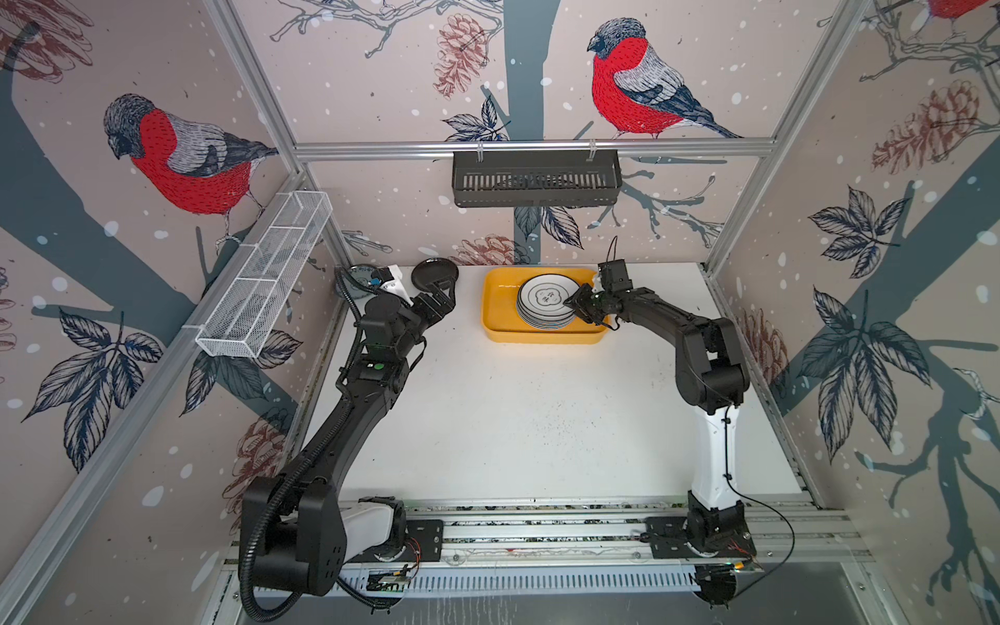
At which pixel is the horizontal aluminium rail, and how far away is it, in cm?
(454, 145), 95.6 cm
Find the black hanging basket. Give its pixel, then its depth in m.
(510, 178), 1.076 m
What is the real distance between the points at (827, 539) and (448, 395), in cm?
84.4
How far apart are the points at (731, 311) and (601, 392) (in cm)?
53.9
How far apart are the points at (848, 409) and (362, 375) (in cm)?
92.4
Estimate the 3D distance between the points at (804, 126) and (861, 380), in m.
0.578
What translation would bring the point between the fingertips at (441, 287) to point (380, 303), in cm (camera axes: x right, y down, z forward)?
-6.4, 3.2, -18.8
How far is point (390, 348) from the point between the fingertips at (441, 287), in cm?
22.4
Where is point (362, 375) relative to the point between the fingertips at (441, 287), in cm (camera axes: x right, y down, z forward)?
-8.5, 14.6, -21.1
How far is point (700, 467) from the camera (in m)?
0.646
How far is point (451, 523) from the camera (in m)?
0.777
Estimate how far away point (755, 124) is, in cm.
92.1
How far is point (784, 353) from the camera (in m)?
0.933
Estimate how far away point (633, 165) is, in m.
1.007
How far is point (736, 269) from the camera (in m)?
1.232
